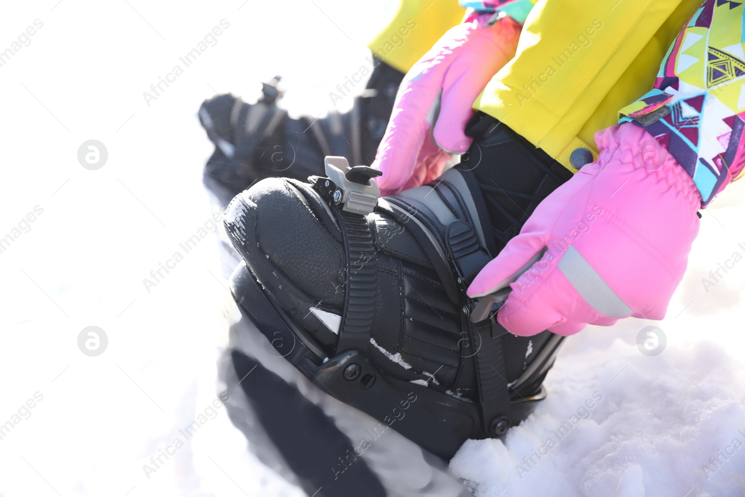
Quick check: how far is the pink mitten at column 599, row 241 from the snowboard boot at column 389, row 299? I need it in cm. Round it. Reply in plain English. They're about 16 cm apart.
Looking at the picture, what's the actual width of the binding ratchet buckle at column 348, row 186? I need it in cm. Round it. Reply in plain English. Somewhere near 4 cm.
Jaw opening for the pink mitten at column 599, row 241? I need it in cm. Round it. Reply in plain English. 12 cm, roughly.
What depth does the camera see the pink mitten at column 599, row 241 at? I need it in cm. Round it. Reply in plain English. Looks like 48 cm.
